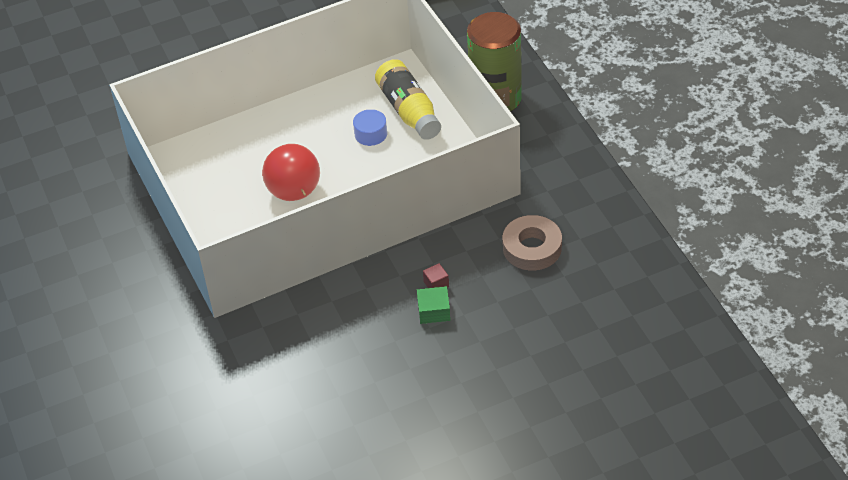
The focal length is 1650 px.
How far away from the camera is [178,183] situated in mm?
2033

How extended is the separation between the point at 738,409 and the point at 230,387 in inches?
21.95

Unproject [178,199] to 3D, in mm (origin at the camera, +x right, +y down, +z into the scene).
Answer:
(-301, -50, 2016)

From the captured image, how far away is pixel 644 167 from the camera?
310.6 centimetres

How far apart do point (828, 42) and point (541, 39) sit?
575mm

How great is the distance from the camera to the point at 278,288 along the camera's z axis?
1.91 meters

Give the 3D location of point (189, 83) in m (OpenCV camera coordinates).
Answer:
(-0.290, -0.194, 2.037)

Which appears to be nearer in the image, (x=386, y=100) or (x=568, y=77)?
(x=386, y=100)

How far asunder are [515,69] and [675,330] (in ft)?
1.32

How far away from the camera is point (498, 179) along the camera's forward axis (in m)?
1.96

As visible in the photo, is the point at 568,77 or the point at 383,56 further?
the point at 568,77

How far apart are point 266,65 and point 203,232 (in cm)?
24.1

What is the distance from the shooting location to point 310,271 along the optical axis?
1916 millimetres

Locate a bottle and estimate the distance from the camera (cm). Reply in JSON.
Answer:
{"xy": [408, 98], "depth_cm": 205.1}

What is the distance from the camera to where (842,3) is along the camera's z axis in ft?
11.08

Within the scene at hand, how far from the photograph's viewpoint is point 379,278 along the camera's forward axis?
6.302 ft

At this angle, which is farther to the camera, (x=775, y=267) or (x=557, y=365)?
(x=775, y=267)

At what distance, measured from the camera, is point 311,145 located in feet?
6.77
